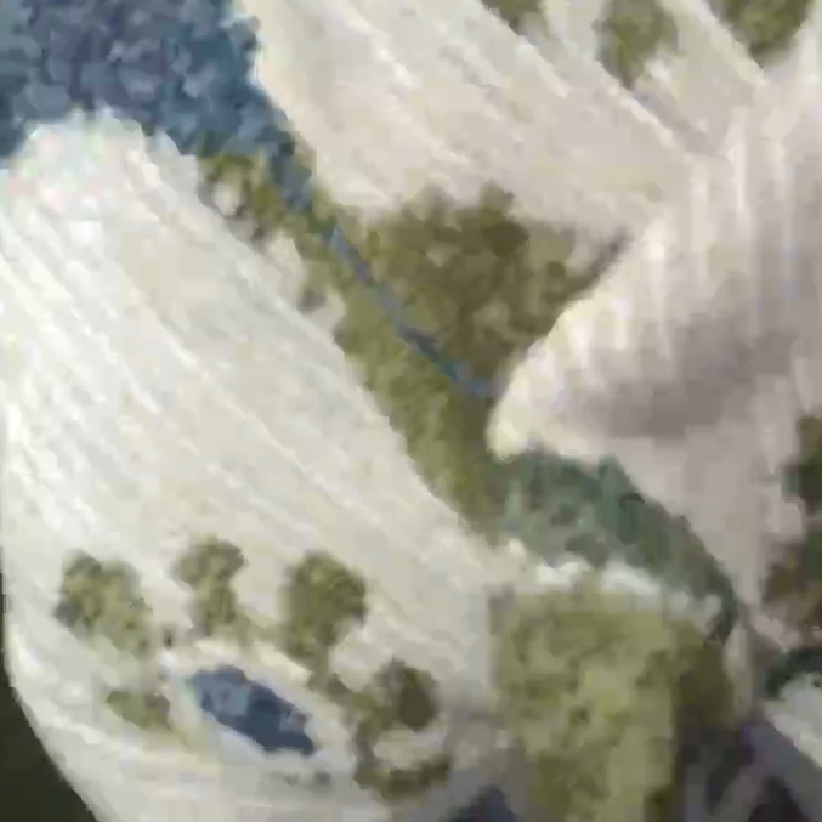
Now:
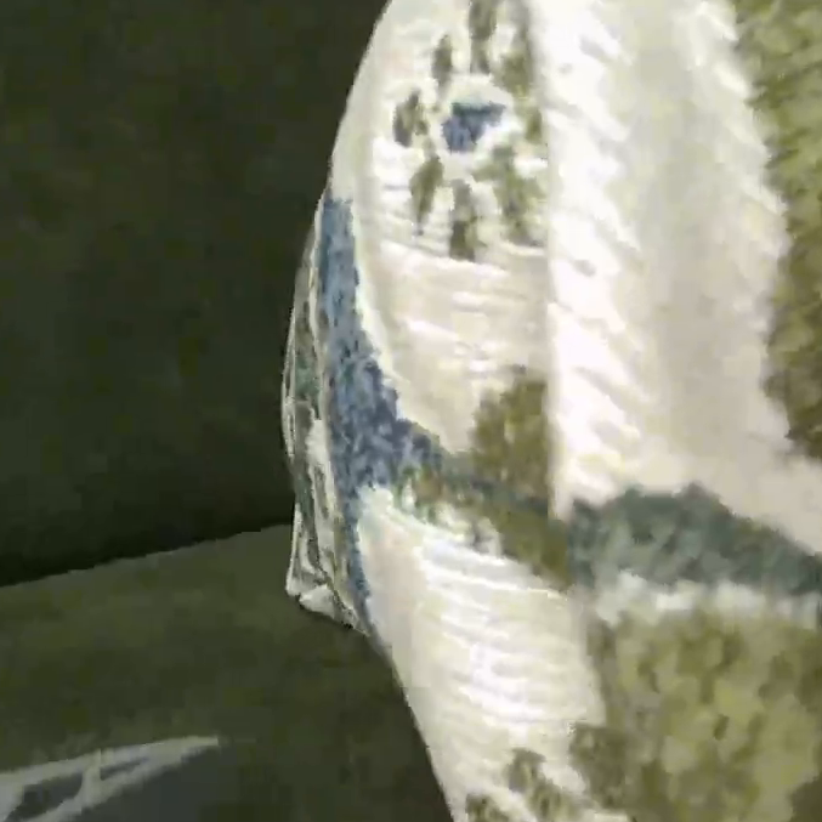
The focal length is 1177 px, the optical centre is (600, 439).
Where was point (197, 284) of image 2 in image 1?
out of view
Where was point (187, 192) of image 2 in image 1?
out of view
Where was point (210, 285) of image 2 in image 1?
out of view
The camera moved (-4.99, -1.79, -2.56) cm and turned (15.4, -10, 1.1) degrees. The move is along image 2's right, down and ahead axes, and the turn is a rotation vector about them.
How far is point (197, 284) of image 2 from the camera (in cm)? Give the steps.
Match in image 1: out of view, so can't triangulate
Estimated depth ≈ 54.0 cm
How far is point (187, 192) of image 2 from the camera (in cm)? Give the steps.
Match in image 1: out of view, so can't triangulate
Estimated depth ≈ 54.1 cm
